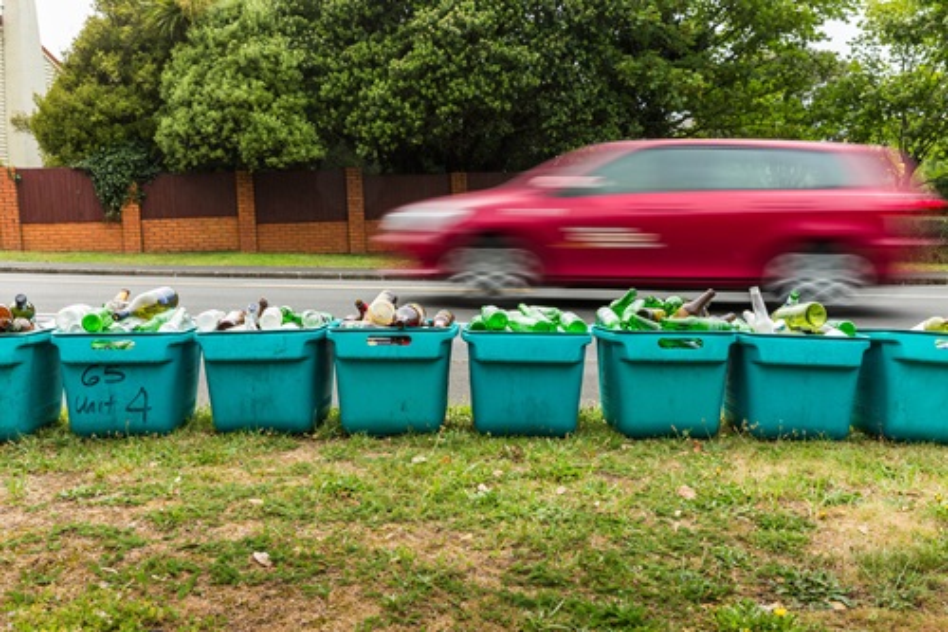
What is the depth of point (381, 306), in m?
4.609
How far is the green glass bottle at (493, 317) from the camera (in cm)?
468.4
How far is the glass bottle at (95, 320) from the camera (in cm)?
460.9
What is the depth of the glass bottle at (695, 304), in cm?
491.8
